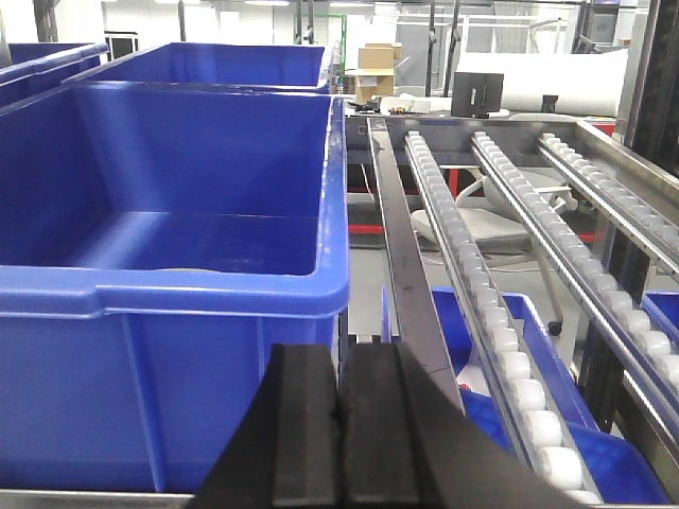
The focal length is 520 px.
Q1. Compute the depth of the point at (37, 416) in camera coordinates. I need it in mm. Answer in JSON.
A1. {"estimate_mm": 305}

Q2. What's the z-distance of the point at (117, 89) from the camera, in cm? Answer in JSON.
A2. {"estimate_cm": 65.9}

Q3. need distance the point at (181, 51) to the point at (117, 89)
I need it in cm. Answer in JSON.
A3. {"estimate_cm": 46.5}

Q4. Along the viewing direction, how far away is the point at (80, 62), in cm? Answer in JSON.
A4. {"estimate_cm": 75.1}

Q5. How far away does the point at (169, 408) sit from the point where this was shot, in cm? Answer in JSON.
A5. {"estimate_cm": 30.7}

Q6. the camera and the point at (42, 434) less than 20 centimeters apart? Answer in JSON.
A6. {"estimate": false}

